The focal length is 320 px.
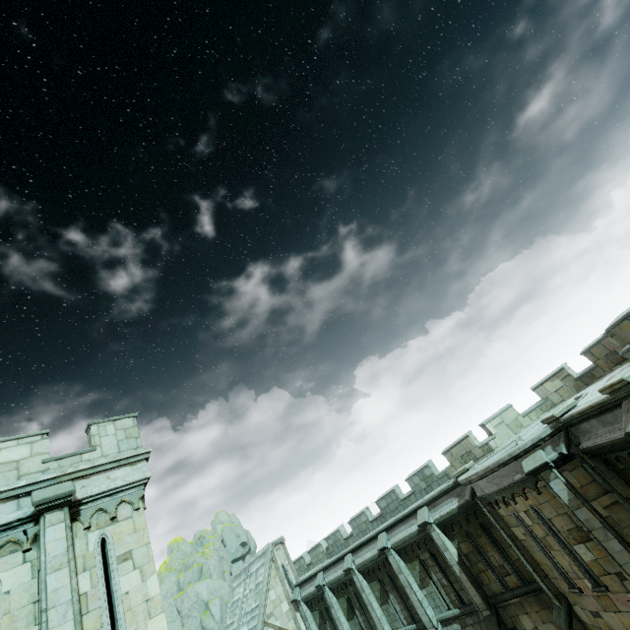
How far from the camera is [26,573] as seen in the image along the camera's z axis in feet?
21.6

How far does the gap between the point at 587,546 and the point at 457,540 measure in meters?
7.07

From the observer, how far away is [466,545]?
1529 centimetres

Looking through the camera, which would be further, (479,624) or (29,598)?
(479,624)

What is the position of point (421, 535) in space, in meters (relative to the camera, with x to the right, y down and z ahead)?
(5.68, 11.71, 16.77)

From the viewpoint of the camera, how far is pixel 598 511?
9648 millimetres

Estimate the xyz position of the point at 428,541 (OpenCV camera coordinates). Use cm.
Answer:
(600, 1198, 1662)

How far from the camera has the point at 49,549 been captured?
6773 mm

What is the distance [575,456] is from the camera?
1009cm

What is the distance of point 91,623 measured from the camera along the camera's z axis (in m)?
6.52

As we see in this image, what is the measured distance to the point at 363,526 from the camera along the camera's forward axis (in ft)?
79.0

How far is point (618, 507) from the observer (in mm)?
9383

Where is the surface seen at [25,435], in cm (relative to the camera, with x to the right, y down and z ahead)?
(-741, 308, 805)

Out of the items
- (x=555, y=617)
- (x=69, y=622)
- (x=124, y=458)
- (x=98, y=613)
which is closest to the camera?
(x=69, y=622)

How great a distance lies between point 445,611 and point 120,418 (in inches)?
726

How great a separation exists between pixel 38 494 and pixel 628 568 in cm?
1564

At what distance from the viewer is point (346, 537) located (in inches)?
997

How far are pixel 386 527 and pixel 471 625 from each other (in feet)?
17.3

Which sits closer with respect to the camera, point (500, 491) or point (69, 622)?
point (69, 622)

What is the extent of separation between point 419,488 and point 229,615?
69.2 feet

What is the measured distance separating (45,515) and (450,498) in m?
16.2

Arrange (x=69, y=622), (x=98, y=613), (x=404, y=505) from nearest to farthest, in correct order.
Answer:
(x=69, y=622)
(x=98, y=613)
(x=404, y=505)

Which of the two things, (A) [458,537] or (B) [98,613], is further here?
(A) [458,537]
